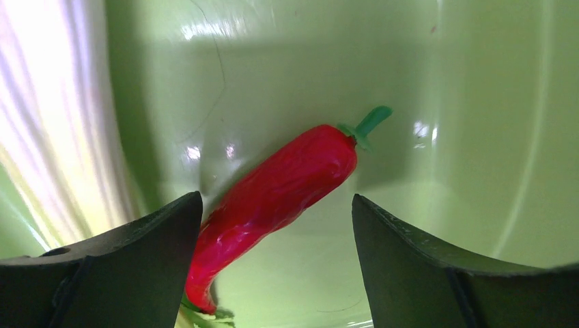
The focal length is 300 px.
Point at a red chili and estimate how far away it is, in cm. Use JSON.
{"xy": [310, 167], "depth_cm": 13.0}
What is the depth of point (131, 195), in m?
0.134
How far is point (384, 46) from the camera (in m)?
0.123
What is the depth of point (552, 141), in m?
0.150
